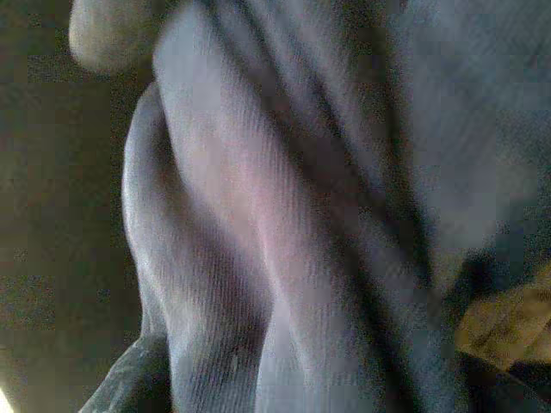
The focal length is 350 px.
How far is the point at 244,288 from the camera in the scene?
0.069m

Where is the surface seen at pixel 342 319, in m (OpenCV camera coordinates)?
(0.010, 0.018, 0.057)

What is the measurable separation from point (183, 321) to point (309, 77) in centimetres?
5.4

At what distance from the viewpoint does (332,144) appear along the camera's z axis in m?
0.065

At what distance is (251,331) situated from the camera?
68 millimetres

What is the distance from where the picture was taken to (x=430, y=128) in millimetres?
65

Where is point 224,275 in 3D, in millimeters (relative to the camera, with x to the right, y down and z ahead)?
(-11, 14, 70)

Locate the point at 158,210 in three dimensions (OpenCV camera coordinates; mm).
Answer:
(-26, 1, 77)

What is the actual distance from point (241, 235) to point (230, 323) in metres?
0.017

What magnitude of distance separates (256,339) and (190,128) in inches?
1.78

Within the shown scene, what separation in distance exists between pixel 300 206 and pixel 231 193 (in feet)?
0.050

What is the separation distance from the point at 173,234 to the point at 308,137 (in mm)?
35

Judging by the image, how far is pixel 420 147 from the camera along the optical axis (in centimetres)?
6.6

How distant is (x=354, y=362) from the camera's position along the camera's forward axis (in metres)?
0.056

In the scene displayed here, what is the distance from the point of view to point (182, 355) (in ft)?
0.230

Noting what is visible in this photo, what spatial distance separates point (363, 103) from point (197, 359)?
0.058 m

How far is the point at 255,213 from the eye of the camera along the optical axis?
0.065 meters

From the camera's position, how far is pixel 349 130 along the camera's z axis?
0.065 metres
